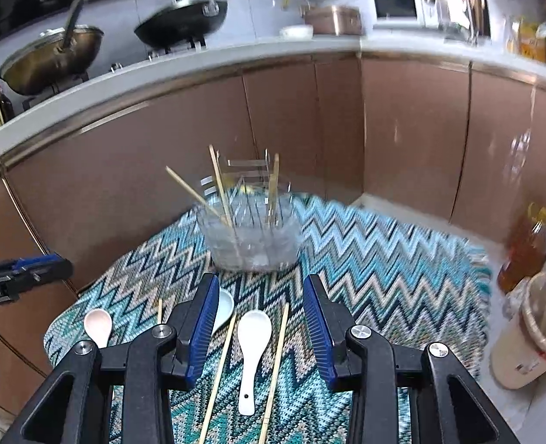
**Question:** Distance of the pale spoon at column 227, row 305 from the lens? Tell me briefly.
**Answer:** 346 millimeters or so.

**Question:** Compute the depth of the surface at column 344, row 162 in camera coordinates. Tell me briefly.
**Answer:** The camera is 1040 millimeters from the surface at column 344, row 162.

**Question:** Between the zigzag mat at column 376, row 264 and the white spoon at column 253, row 351, what's closest to the camera? Tell me briefly.
**Answer:** The white spoon, by the look of it.

**Question:** Is the distance from the camera to the surface at column 91, row 268 smaller than the distance from the camera to the pink spoon at column 98, row 327? Yes or no?
**Answer:** no

